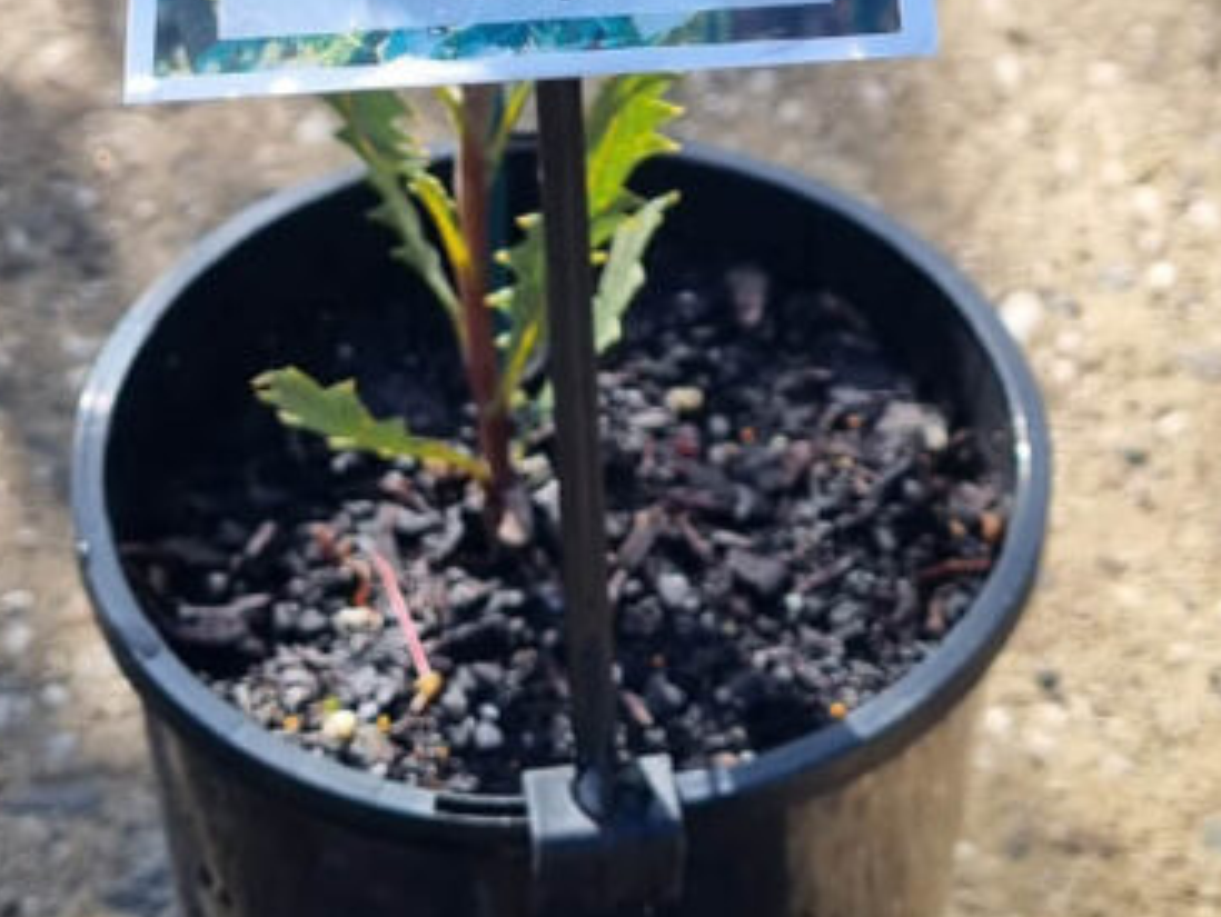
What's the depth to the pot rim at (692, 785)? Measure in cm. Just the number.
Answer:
58.0
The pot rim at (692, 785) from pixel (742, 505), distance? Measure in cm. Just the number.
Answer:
9.4
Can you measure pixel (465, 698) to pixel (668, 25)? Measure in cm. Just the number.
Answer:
16.2
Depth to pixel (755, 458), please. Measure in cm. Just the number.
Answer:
68.1
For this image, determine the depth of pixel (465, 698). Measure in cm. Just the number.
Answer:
63.6
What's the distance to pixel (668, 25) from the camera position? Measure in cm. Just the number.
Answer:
51.5
